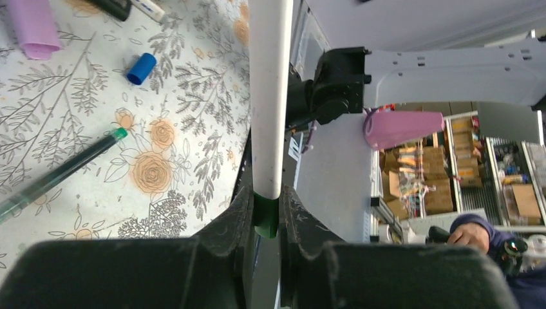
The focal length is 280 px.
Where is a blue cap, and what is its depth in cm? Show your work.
Pixel: (141, 70)
Endpoints: (131, 82), (152, 55)
Apparent size = sqrt((152 - 131)^2 + (82 - 55)^2) = 34 px
True size ≈ 3.3 cm
Depth = focal length * true size / apparent size = 280 * 3.3 / 34 = 27.2 cm
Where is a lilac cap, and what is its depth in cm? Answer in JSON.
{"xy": [31, 13], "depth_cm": 19.2}
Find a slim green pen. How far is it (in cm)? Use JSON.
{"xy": [19, 201], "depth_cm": 17.9}
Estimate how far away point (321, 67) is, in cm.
37.5
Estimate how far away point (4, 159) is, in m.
0.183
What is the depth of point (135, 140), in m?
0.258
